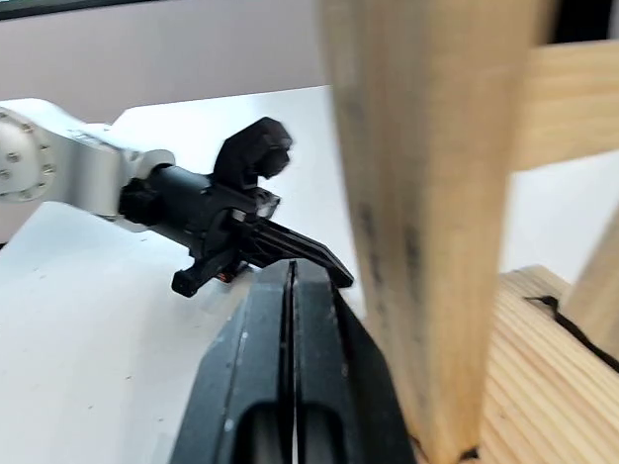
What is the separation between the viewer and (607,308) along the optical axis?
0.453 ft

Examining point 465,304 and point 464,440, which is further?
point 464,440

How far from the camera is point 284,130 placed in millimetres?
202

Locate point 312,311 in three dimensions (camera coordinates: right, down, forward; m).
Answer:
(0.001, 0.019, 0.071)

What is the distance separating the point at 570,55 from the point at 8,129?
0.276 m

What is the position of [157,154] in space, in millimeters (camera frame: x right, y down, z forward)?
(-111, -56, 221)

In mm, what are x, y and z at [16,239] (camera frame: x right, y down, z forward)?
(-287, 8, 285)

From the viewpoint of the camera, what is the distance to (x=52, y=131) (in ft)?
0.630

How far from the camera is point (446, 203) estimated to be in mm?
66

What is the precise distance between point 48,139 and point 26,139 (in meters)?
0.013

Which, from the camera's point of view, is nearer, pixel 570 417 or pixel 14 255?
pixel 570 417

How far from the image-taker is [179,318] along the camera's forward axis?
0.632 ft

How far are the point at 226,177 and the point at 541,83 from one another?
6.72 inches

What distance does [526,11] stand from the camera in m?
0.053

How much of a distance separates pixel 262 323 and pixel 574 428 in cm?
13.9

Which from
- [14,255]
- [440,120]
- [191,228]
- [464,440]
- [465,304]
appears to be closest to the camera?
[440,120]

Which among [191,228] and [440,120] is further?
[191,228]

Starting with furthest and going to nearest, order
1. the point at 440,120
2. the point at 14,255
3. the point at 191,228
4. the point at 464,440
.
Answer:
the point at 14,255
the point at 191,228
the point at 464,440
the point at 440,120

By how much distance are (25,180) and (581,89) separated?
0.930 ft

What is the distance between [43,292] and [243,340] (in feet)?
0.812

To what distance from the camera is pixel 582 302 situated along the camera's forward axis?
0.148 meters

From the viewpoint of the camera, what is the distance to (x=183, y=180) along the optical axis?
8.09 inches

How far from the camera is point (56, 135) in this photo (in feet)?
0.632
